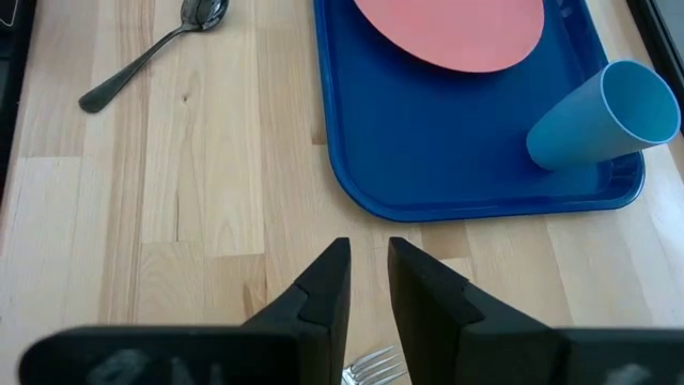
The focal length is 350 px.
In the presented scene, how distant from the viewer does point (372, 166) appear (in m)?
0.333

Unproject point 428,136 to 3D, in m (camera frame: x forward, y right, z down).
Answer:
(0.357, 0.088, -0.059)

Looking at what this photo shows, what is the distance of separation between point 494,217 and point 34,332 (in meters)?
0.394

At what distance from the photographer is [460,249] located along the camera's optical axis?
0.330 metres

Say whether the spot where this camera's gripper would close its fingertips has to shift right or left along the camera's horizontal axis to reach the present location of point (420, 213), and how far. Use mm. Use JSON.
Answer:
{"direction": "right", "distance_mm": 59}

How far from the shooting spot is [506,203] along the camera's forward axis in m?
0.347

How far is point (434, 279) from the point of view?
0.076 metres

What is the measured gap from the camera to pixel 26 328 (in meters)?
0.245

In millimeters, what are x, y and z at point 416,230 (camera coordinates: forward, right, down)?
(327, 69, 34)

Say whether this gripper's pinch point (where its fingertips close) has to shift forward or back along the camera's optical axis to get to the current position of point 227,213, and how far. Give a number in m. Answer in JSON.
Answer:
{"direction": "forward", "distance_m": 0.186}

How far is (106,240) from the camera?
271 mm

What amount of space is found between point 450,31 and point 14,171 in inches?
17.36

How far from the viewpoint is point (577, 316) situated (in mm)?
340

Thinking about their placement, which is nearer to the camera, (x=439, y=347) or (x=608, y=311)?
(x=439, y=347)

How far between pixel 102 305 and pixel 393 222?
0.245 meters

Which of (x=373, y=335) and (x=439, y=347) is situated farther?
(x=373, y=335)

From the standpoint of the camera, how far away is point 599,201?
0.356 metres

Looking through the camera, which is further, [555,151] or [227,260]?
[555,151]

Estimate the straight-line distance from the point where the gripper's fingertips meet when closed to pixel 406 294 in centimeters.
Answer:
2.1

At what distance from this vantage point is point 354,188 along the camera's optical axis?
301 mm

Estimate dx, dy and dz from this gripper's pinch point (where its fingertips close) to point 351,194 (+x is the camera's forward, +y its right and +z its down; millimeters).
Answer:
(190, -4, -18)

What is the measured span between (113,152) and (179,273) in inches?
4.63

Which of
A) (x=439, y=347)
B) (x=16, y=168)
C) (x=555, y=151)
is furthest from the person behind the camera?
(x=555, y=151)

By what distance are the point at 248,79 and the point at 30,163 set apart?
19.0 cm

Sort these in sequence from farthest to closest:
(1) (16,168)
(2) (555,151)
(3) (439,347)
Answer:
(2) (555,151) > (1) (16,168) > (3) (439,347)

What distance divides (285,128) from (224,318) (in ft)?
0.570

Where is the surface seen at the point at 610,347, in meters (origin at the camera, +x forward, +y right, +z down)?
(0.034, 0.027, 0.015)
